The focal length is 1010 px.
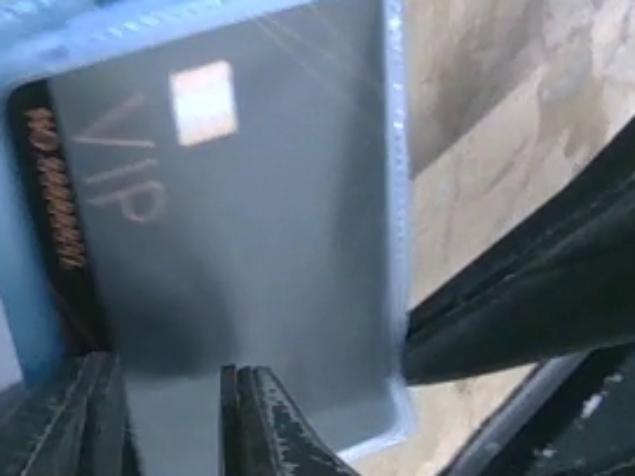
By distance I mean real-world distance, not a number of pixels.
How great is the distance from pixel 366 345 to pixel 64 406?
6.7 centimetres

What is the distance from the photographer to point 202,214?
5.56 inches

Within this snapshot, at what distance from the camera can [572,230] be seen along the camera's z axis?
16.2cm

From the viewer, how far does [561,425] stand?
319mm

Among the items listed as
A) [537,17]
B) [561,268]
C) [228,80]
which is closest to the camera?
[228,80]

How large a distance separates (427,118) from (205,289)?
0.255 feet

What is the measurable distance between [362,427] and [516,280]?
0.038 m

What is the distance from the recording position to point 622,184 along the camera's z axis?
15.9 centimetres

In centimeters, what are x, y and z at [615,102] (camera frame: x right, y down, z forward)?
(7.7, -3.6, 27.2)

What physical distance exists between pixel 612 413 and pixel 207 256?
0.233m

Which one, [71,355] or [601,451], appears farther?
[601,451]

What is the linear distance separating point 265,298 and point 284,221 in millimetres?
13

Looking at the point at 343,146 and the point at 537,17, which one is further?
the point at 537,17

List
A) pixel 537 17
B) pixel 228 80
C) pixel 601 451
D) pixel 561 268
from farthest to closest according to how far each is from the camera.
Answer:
pixel 601 451
pixel 537 17
pixel 561 268
pixel 228 80

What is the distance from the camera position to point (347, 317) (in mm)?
166

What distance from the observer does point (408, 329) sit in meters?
0.174

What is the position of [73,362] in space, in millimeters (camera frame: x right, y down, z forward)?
(-33, 17, 135)

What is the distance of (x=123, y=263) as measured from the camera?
13.8 cm

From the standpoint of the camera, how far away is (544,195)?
260mm

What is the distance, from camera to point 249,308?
15.5 centimetres

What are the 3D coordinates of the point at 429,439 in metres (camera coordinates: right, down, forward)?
(0.027, 0.050, 0.259)

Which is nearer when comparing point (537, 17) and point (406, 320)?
point (406, 320)

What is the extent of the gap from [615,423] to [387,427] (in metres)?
0.185
